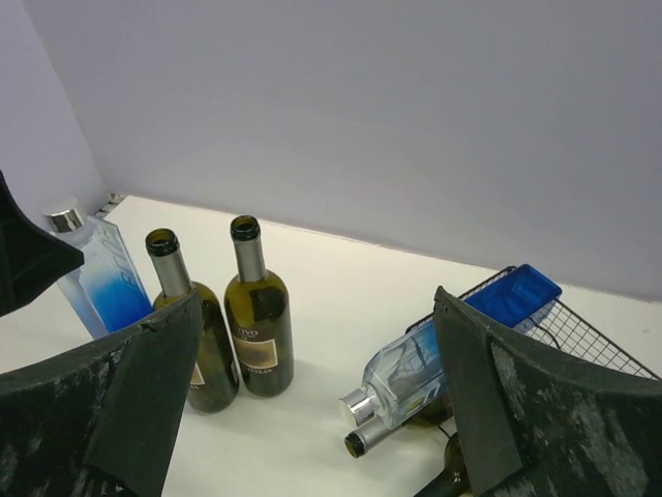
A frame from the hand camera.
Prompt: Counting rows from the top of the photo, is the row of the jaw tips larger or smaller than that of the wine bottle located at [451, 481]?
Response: smaller

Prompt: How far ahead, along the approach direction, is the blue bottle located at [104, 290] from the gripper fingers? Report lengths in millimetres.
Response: 164mm

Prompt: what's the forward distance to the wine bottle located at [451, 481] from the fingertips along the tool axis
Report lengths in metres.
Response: 0.009m

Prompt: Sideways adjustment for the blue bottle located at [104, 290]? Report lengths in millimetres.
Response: left 235mm

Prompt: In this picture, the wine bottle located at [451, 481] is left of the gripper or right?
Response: right

